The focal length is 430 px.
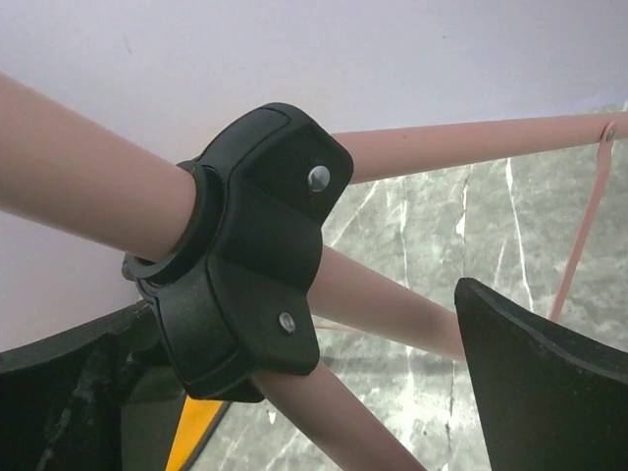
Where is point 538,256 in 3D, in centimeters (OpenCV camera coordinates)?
(16.6, 1.6, 30.2)

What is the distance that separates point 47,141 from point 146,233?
21 mm

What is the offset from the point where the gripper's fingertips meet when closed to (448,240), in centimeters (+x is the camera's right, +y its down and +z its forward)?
(10.9, -1.3, 20.6)

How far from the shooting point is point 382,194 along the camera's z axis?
420mm

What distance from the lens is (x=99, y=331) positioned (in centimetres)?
9.7

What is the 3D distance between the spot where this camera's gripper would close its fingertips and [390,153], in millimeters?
53

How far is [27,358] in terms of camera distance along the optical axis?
8.1 centimetres

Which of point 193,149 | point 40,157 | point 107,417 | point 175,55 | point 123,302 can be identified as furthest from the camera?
point 123,302

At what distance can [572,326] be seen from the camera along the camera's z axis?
272 millimetres

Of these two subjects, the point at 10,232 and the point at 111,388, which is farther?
the point at 10,232

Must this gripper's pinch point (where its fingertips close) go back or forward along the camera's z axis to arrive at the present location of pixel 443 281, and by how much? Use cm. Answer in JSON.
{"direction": "forward", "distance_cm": 19.6}

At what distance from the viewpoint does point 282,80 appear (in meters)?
0.37

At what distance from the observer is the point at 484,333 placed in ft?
0.38

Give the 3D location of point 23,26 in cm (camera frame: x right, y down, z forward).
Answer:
(-24.4, -17.6, 37.5)

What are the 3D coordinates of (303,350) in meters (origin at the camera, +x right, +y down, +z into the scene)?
(-0.002, 0.024, 0.090)

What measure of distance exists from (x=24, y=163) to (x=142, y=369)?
0.182ft

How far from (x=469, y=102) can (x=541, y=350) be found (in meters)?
0.31

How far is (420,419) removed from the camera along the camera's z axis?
0.32m

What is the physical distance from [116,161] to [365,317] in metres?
0.08

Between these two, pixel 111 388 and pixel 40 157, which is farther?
pixel 111 388

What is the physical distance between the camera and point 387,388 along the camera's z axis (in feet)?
1.13

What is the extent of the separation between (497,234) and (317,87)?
19.4 cm

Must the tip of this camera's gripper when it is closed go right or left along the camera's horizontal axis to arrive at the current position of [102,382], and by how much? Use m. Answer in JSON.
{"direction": "left", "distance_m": 0.049}

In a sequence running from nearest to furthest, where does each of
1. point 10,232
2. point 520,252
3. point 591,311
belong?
point 591,311 < point 520,252 < point 10,232

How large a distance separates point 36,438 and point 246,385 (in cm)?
3.5

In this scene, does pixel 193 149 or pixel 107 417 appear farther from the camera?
pixel 193 149

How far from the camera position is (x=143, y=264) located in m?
0.09
